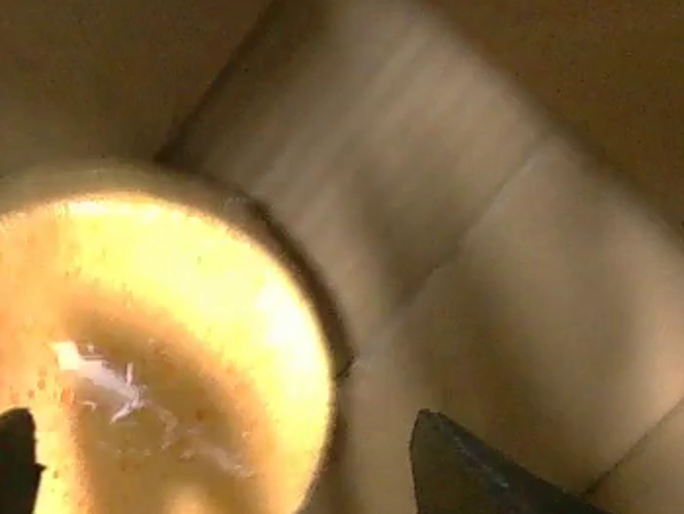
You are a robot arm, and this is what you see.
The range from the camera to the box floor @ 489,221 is 24.1 centimeters.
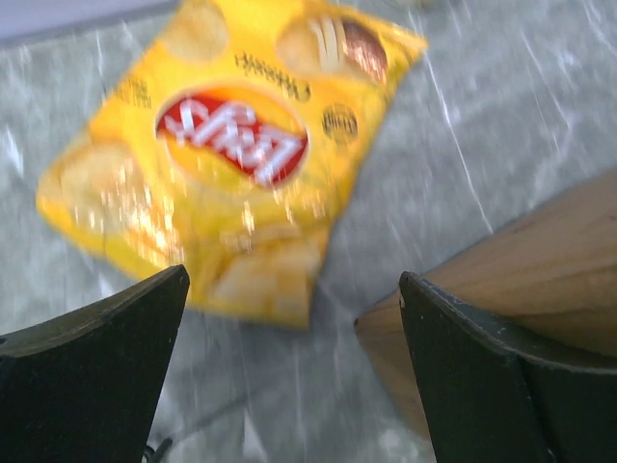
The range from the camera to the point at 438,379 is 10.7 centimeters.
